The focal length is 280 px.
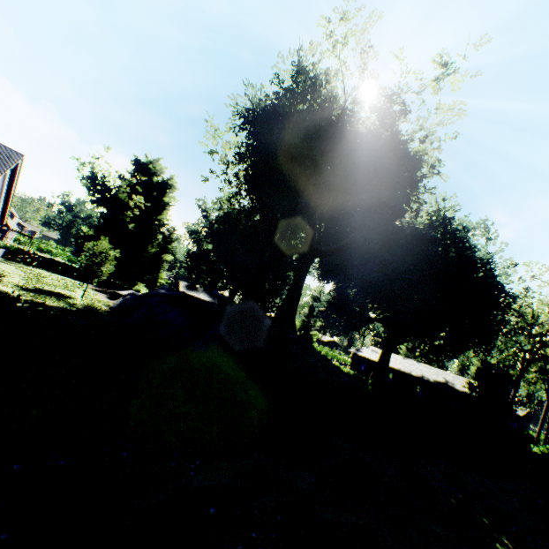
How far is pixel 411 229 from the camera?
31.9 m

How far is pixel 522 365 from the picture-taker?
43.5m

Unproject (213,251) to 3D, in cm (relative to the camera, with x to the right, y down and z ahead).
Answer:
(-1399, -514, 6422)

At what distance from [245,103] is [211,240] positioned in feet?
112

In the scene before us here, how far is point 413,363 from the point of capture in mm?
47439

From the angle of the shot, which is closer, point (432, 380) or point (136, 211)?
point (432, 380)

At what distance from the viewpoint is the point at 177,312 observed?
764 inches

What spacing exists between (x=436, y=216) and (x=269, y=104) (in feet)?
69.8

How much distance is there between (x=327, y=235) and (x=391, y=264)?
346 inches

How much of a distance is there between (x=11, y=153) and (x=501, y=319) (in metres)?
48.0

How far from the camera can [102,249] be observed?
75.2 feet

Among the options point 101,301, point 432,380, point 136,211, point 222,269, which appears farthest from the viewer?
point 222,269

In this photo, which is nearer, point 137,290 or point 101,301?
point 101,301

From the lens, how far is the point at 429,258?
33339 millimetres

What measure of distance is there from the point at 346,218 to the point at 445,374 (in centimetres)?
2903

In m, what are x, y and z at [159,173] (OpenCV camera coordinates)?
(-20.92, -18.35, 51.11)

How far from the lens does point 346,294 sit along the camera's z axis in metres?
46.0

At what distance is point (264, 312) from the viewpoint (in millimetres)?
12162

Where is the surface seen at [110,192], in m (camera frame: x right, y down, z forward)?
(-27.24, -13.59, 46.79)

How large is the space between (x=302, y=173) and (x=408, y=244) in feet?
45.4

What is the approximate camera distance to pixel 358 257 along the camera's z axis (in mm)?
37480

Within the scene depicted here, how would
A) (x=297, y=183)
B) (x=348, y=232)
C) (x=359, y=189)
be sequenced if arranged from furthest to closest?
1. (x=348, y=232)
2. (x=359, y=189)
3. (x=297, y=183)

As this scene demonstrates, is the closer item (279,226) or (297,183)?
(297,183)
